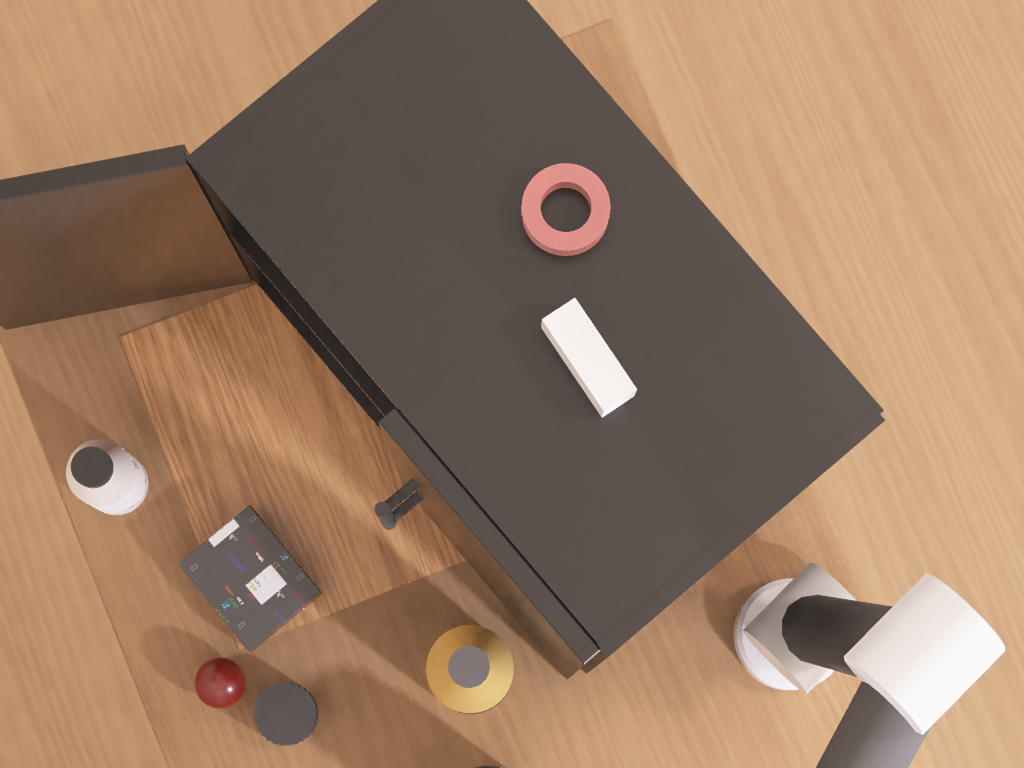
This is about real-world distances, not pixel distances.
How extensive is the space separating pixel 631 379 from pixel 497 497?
0.11 m

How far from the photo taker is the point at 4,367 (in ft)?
9.43

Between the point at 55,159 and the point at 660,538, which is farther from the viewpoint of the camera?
the point at 55,159

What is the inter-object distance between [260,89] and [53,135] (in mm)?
228

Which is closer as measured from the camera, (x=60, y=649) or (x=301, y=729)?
(x=301, y=729)

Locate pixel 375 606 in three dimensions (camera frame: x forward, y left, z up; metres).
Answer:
(2.119, 0.107, -0.174)

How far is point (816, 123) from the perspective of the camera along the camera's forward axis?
2.91m

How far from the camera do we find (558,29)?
2924 millimetres

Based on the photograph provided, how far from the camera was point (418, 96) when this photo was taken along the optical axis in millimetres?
1717

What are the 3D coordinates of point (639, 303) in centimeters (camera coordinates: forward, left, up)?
(170.0, -8.0, 5.1)

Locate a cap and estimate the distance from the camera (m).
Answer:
[286, 714], 2.081 m

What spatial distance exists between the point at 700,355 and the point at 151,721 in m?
0.64

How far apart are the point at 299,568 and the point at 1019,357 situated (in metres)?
1.07

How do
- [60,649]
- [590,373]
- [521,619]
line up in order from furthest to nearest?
1. [60,649]
2. [521,619]
3. [590,373]

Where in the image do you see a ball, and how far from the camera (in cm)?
(220, 683), 207.1 cm

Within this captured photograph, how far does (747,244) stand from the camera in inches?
113.93

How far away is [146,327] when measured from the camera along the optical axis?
214.6 centimetres

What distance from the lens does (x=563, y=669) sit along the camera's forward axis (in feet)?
6.61

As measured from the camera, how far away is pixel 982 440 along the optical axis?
2.87m
